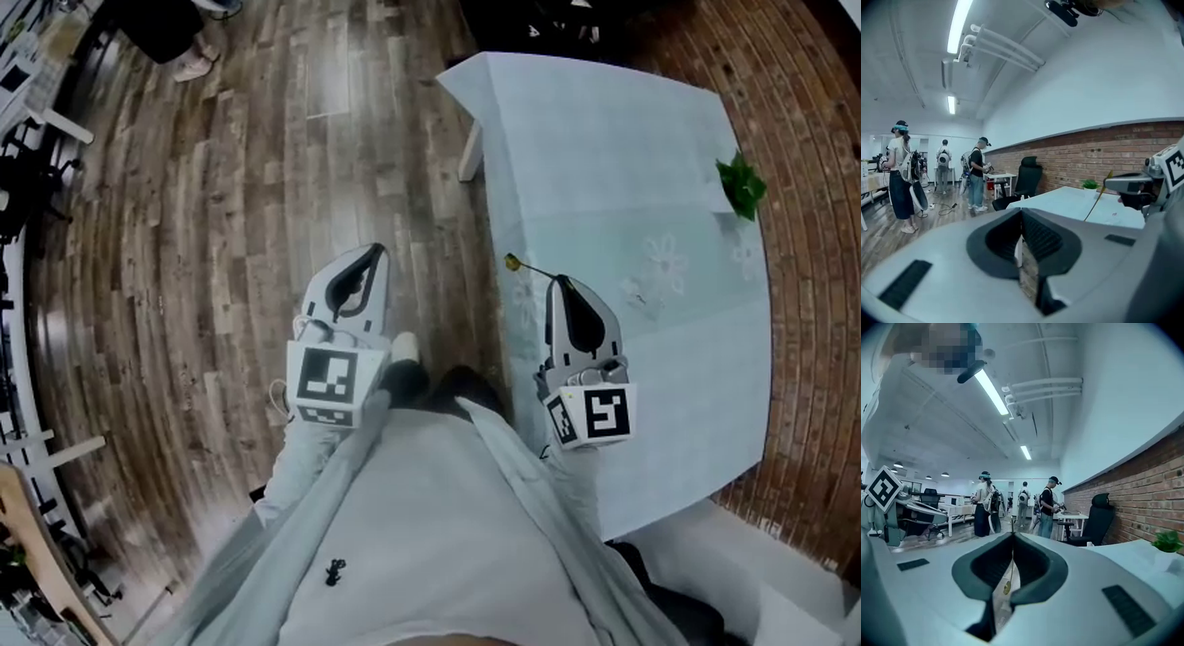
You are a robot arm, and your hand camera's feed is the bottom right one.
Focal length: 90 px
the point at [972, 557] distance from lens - 0.05 m.
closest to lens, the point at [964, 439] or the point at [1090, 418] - The point at [1090, 418].
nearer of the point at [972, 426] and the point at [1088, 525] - The point at [1088, 525].
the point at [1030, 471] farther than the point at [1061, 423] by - 2.39 m.
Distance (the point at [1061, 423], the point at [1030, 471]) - 2.71 m.
